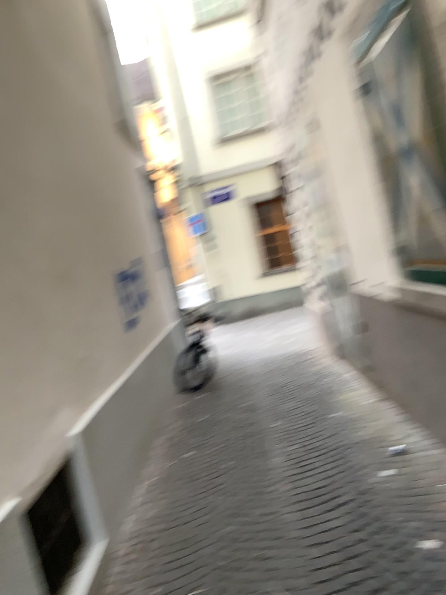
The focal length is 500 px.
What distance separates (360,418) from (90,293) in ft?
7.71

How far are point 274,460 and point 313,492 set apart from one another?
25.1 inches

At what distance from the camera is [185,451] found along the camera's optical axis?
411 cm

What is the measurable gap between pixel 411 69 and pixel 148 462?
3230mm

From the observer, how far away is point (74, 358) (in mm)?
2908

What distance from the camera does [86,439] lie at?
2.68 metres

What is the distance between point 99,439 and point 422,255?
214 centimetres

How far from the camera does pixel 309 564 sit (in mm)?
2377

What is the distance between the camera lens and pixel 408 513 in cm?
256

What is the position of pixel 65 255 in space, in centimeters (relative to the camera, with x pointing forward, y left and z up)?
(315, 100, 25)

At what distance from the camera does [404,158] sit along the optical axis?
9.21 feet

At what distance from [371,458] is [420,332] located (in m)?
0.89

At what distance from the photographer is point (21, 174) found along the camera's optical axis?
8.98 ft

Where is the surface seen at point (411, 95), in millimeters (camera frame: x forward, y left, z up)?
(2557, -959, 1026)

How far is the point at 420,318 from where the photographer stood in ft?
10.6

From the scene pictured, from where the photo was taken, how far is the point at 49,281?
2.76 meters

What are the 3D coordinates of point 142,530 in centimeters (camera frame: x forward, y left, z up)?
(293, 48, -138)

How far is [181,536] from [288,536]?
610 millimetres

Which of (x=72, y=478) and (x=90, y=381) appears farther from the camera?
(x=90, y=381)
